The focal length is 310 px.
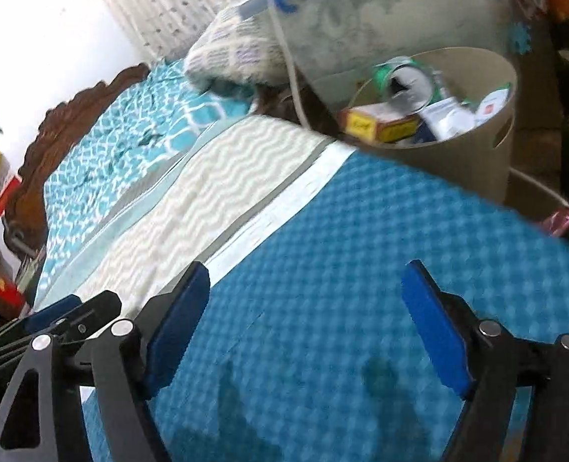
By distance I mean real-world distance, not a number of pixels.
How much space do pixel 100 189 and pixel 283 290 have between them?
118.6 centimetres

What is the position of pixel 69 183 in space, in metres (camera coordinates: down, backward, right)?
(-0.247, -1.595, -1.369)

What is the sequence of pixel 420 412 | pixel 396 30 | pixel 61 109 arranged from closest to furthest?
pixel 420 412
pixel 396 30
pixel 61 109

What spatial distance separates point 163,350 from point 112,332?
0.60 inches

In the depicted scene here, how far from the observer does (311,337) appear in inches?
7.29

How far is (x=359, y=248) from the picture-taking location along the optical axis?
8.10 inches

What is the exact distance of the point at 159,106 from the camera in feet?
4.747

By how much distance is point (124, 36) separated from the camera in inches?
73.67

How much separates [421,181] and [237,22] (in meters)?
0.601

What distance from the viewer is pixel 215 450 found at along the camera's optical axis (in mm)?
163

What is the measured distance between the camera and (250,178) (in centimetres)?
37.1

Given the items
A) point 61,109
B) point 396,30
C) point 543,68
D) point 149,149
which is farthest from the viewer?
point 61,109

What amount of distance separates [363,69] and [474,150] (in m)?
0.293

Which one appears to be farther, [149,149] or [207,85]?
[149,149]

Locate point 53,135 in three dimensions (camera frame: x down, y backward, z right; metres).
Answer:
(-0.624, -1.709, -1.709)

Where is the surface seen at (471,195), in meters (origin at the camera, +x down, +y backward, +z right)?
(-0.020, -0.170, 0.119)

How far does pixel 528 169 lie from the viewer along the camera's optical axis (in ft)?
1.210

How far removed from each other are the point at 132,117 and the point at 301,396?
199.3 cm

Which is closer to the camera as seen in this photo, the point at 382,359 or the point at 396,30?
the point at 382,359

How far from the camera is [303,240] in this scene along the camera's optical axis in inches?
9.60

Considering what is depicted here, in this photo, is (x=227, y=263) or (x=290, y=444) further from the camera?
(x=227, y=263)

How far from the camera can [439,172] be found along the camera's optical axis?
257 millimetres

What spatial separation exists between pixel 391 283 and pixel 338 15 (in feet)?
1.334
